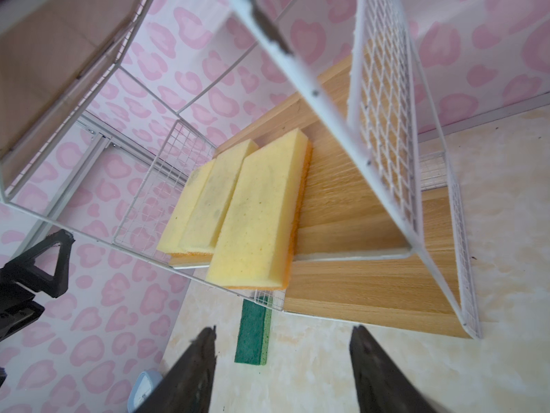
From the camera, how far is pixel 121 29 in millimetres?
227

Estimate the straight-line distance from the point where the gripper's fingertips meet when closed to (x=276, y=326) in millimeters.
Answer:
394

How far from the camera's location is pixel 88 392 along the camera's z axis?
0.630 m

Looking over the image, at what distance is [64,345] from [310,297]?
2.171ft

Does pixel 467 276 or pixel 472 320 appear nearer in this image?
pixel 472 320

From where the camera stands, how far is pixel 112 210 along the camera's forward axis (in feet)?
2.343

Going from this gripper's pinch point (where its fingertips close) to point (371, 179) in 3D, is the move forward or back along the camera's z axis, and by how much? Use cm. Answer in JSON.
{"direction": "back", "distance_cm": 2.4}

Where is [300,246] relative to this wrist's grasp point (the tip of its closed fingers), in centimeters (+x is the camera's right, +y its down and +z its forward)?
(1.5, -2.6, 5.8)

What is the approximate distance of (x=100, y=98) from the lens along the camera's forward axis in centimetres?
61.7

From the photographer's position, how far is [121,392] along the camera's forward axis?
67.6 centimetres

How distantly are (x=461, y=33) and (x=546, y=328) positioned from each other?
34.0 centimetres

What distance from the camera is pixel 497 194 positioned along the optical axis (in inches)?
11.75

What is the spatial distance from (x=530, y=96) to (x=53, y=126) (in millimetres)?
603

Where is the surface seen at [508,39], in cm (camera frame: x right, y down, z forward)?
(30.3, -20.3, 29.0)

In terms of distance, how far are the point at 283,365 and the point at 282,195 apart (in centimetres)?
36.5

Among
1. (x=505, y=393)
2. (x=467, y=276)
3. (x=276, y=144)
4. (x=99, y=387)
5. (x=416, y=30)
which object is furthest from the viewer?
(x=99, y=387)

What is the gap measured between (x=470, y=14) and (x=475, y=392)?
0.413 meters

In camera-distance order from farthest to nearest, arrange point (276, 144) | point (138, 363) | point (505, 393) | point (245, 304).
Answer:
point (138, 363) > point (245, 304) > point (505, 393) > point (276, 144)

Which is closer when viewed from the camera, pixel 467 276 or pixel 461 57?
pixel 467 276

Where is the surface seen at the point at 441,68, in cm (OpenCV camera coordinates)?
(25.1, -19.4, 34.0)

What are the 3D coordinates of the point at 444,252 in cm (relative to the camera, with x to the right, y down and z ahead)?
(22.6, 5.7, 29.9)

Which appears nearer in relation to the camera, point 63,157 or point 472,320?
point 472,320

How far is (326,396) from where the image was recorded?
335mm

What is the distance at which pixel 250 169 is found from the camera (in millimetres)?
207

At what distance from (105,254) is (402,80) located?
0.819 m

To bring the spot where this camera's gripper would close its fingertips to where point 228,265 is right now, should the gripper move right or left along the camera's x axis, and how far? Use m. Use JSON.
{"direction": "left", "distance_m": 0.035}

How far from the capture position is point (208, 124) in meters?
0.589
